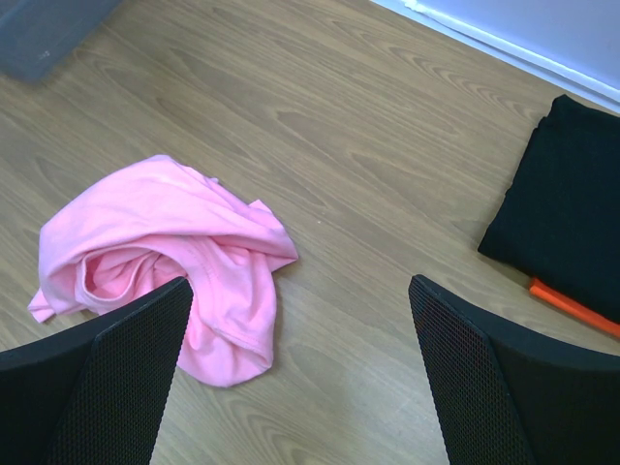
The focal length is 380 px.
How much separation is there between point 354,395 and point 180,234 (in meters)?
0.205

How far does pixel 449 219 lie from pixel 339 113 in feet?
0.597

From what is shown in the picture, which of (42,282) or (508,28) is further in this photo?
(508,28)

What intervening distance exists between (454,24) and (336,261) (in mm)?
382

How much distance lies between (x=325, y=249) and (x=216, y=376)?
15.9cm

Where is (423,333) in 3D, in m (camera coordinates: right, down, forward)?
(0.039, 0.034, 0.134)

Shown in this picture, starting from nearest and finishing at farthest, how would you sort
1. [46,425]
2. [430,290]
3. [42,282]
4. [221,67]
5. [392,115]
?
1. [46,425]
2. [430,290]
3. [42,282]
4. [392,115]
5. [221,67]

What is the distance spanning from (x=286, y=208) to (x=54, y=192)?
267mm

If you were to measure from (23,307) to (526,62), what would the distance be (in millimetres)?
653

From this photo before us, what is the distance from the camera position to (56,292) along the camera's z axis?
1.086 ft

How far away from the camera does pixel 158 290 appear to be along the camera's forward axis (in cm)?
13.1

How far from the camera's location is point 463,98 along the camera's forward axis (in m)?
0.468

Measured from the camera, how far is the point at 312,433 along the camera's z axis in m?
0.328

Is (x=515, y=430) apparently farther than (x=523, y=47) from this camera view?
No

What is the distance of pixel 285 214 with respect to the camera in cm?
41.2

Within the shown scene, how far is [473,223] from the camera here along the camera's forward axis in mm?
401

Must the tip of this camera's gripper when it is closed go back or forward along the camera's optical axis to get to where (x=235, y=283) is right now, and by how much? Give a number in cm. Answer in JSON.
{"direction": "forward", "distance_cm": 18.5}

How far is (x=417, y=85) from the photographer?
18.84 inches

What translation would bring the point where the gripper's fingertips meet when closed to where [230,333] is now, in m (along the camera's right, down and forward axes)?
(-0.064, 0.063, 0.172)

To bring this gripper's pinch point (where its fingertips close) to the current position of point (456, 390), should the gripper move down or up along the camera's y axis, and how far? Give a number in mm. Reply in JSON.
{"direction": "down", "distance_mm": 23}

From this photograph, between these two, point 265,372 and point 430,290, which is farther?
point 265,372

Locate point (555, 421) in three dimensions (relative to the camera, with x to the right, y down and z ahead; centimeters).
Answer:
(3.9, 3.0, 6.1)

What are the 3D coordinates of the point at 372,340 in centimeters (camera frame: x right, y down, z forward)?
(5.6, 9.8, 35.7)

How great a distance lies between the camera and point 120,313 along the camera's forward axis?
0.350 feet

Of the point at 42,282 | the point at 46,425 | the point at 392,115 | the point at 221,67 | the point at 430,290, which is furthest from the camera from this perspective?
the point at 221,67

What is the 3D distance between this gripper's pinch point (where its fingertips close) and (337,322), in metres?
0.227

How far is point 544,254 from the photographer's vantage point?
0.345m
